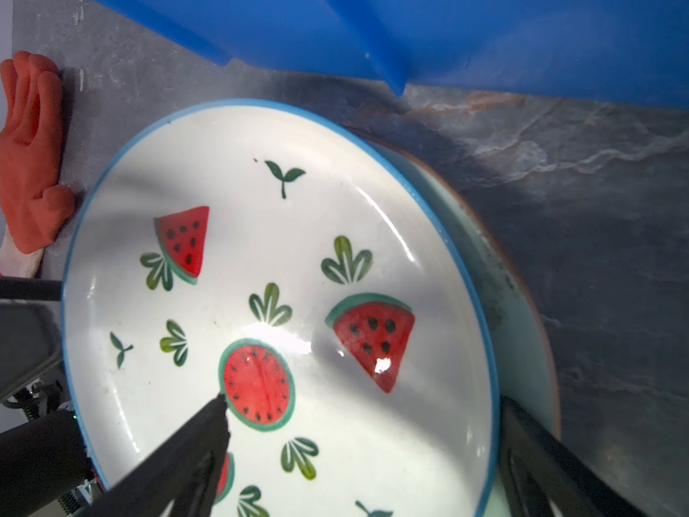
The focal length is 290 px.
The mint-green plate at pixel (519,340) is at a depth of 0.086 m.
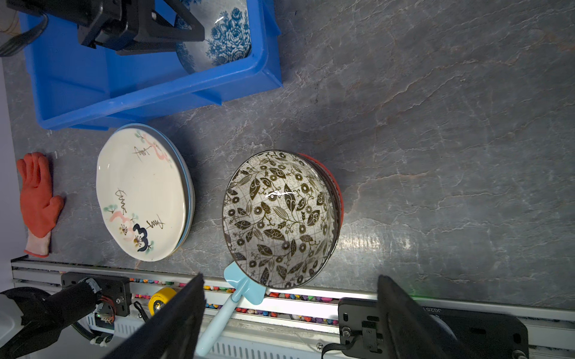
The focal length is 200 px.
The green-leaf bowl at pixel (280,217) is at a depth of 0.233 m.
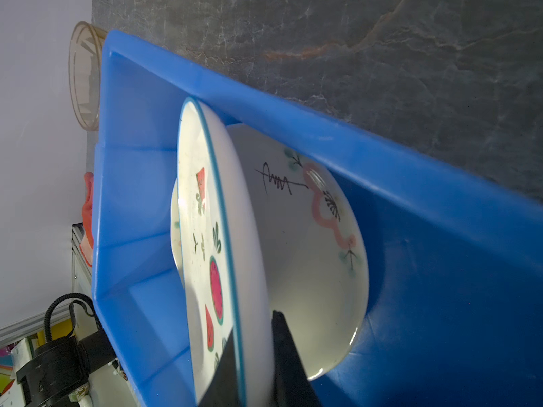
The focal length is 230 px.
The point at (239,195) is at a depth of 0.069 m.
